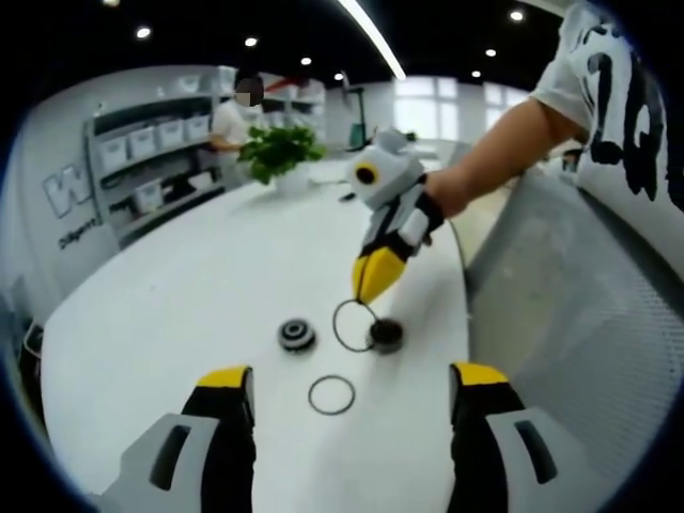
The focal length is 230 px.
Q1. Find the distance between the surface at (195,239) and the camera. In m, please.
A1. 0.566 m.

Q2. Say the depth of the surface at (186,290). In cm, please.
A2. 34.9 cm.

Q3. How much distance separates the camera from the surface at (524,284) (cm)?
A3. 21.2 cm.

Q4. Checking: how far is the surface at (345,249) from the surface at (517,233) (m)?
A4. 0.300 m.

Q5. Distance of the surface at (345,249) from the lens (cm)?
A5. 43.1 cm.

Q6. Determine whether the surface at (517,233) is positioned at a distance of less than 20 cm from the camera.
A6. No.

